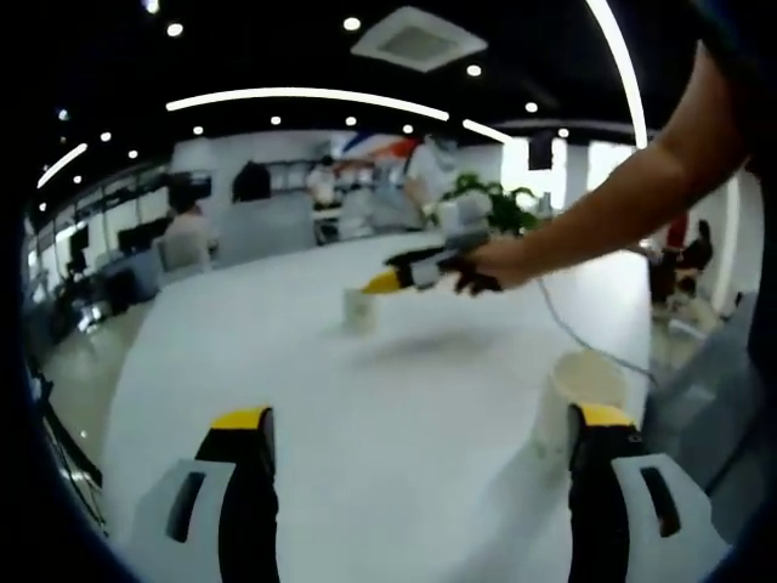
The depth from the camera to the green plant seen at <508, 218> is 74.3 centimetres.
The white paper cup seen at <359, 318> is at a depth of 41.9 centimetres.
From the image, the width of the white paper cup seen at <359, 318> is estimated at 5.3 centimetres.
